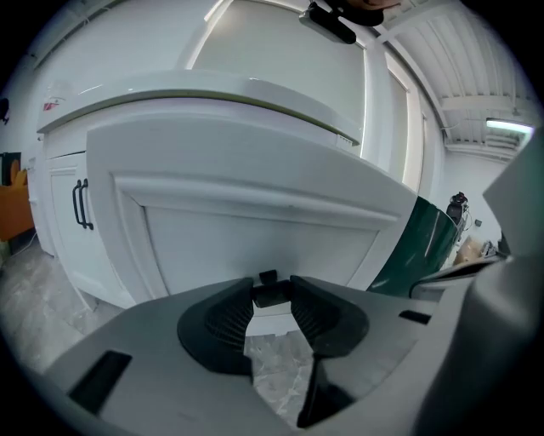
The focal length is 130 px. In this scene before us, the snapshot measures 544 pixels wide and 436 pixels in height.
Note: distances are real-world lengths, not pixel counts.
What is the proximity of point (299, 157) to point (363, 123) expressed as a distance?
1.425m

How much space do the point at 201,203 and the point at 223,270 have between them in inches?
2.12

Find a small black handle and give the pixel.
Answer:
[270,293]

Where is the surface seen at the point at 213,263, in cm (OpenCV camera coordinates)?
(-4.3, 3.5, 8.8)

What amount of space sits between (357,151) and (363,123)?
0.302 m

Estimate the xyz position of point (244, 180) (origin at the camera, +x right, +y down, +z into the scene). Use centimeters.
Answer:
(-1.6, -2.1, 7.1)

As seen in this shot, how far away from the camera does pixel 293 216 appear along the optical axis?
0.286 feet

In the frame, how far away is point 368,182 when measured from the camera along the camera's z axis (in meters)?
0.092

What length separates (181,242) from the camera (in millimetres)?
78

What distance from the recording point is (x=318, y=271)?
4.31 inches

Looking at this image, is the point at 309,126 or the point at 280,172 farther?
the point at 309,126

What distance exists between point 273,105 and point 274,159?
0.202 meters

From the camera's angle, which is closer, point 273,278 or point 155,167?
point 155,167

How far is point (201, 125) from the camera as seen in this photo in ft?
0.179

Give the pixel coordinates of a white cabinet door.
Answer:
(60,213)

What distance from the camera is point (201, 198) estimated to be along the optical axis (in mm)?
68

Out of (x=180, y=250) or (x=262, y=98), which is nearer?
(x=180, y=250)

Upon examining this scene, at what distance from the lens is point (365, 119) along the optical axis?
2.864ft

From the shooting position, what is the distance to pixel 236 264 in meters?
0.092
